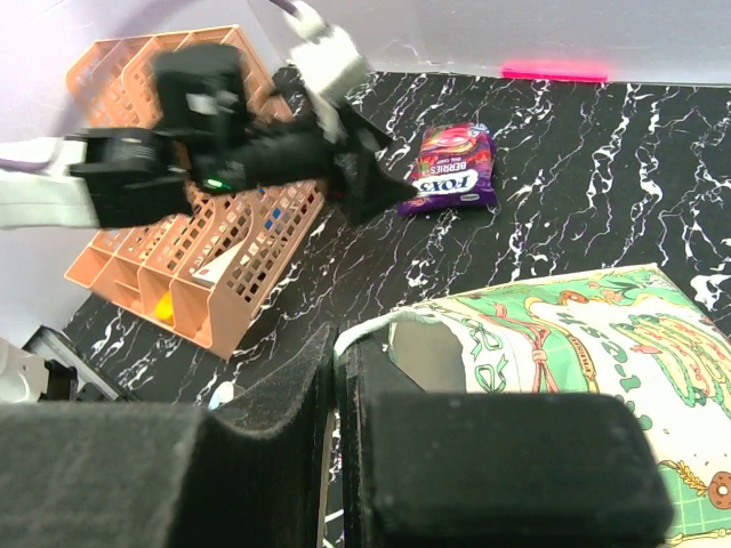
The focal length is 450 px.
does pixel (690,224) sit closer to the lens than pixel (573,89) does yes
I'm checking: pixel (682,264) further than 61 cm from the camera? no
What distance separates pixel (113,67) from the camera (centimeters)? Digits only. 64.6
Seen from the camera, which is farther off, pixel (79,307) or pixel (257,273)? pixel (79,307)
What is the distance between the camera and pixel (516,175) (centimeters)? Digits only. 59.8
